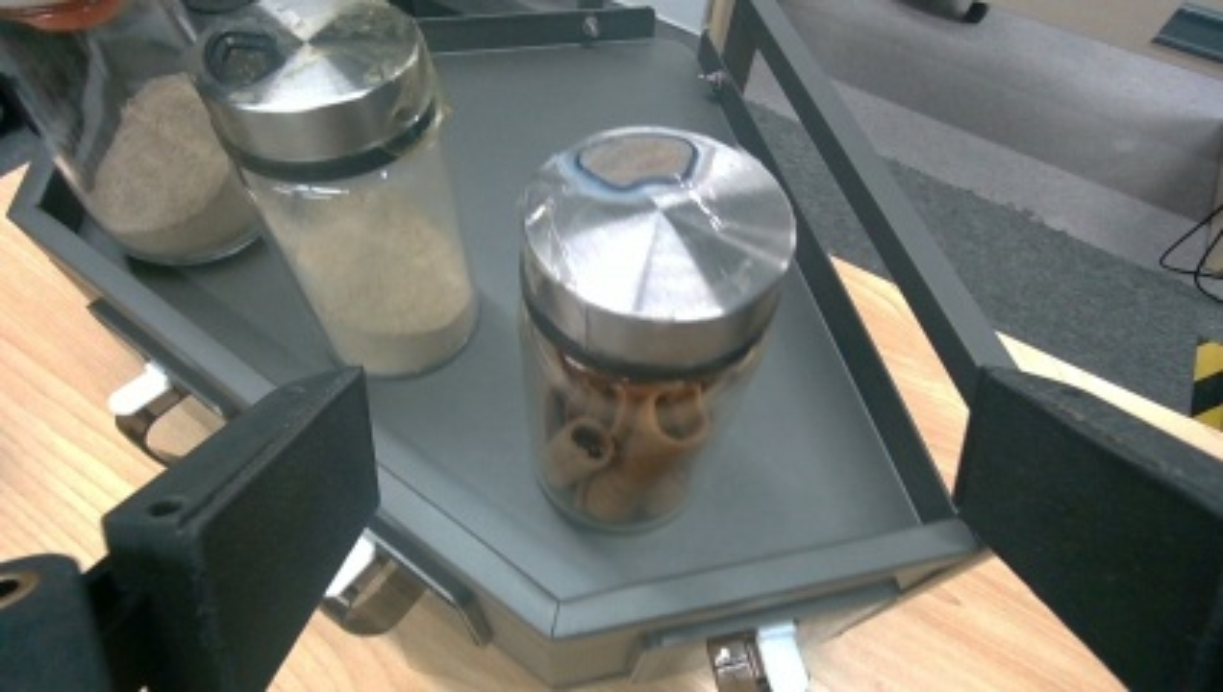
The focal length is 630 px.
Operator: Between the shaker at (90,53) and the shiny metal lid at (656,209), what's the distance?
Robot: 17.9 centimetres.
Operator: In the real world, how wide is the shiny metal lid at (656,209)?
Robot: 5.0 centimetres.
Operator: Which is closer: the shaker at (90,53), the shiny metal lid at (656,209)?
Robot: The shiny metal lid.
